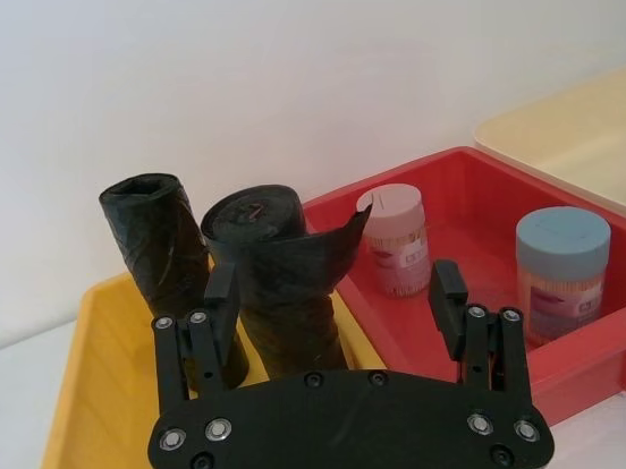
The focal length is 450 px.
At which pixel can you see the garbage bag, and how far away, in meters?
(154,238), 0.281 meters

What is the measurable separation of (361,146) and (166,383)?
1.304 ft

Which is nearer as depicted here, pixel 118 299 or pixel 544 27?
pixel 118 299

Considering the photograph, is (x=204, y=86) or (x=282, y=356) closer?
(x=282, y=356)

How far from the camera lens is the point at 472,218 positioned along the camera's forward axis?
0.472 m

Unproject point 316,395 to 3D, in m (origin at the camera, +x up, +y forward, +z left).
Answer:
(-0.041, 0.114, -0.001)

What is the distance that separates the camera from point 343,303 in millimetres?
300

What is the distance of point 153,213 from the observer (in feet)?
0.896

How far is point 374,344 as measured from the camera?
0.260 meters

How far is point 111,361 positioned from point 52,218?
152 mm

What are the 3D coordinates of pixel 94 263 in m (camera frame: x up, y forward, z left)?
(-0.030, 0.457, 0.222)

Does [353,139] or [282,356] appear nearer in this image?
[282,356]

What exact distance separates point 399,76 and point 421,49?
0.116 feet

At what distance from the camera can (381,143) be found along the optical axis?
1.639ft

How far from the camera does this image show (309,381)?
11.9 centimetres

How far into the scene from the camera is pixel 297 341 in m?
0.223

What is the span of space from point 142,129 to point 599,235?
366 mm

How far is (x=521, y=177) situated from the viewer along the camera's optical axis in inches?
14.66
